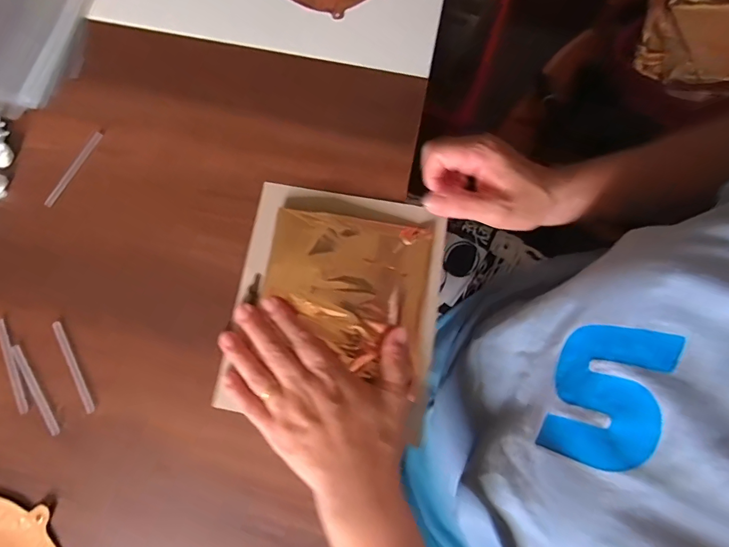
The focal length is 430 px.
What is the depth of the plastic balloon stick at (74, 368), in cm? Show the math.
Edges: (55, 321), (92, 413)
Physical span ≈ 8.2 cm
Span in pixels = √((92 − 55)² + (413 − 321)²) = 99 px
Distance from the camera = focal length × physical span ÷ span in pixels = 430 × 8.2 ÷ 99 = 35.6 cm
